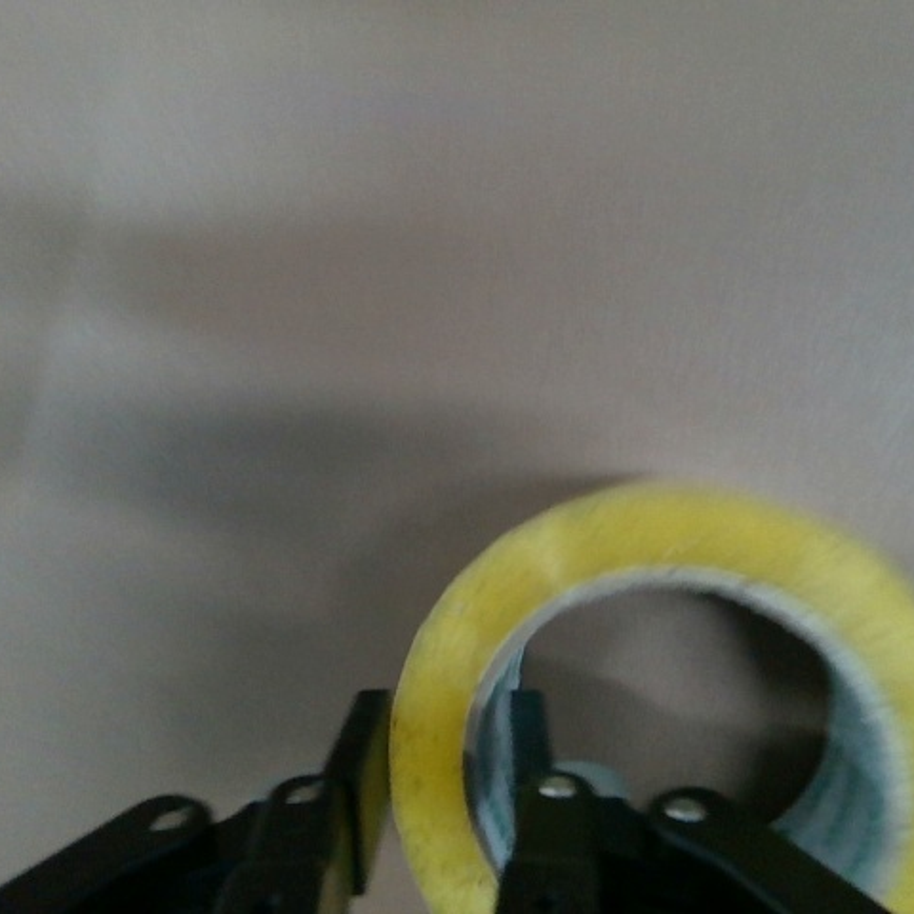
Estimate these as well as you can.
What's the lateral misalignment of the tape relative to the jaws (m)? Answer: 0.085 m right
